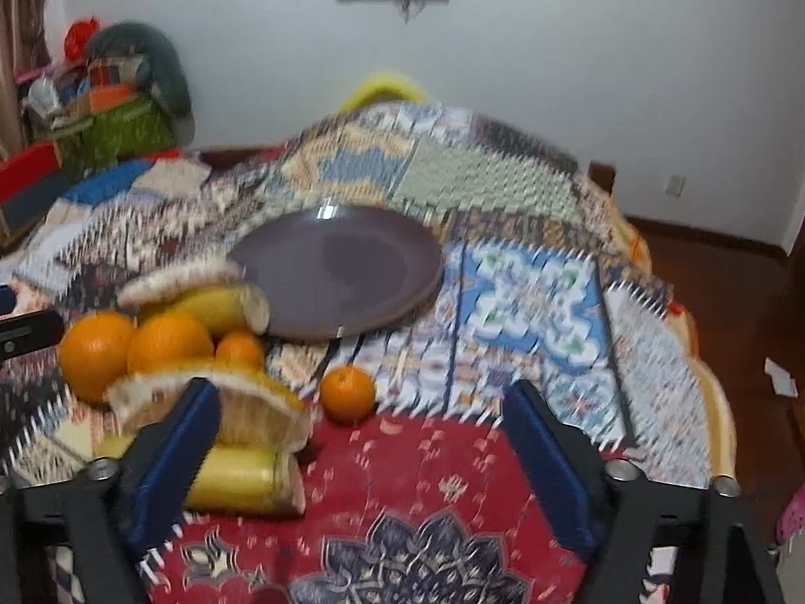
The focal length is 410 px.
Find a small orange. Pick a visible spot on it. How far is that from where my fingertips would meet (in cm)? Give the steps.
Where the fingertips would meet: pixel (362, 394), depth ≈ 12.9 cm
Small orange: pixel (347, 393), depth ≈ 22.9 cm
Forward = object depth - fingertip depth = 22.9 - 12.9 = 10.0 cm
Right of the fingertips ≈ -0.8 cm
Down from the fingertips ≈ 2.7 cm
Distance = sqrt(forward^2 + right^2 + down^2) = sqrt(10.0^2 + (-0.8)^2 + 2.7^2) = 10.4 cm
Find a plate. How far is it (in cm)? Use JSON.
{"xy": [343, 272], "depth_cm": 35.6}
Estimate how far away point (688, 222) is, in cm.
141.0
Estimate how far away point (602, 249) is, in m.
0.43
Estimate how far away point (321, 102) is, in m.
1.52
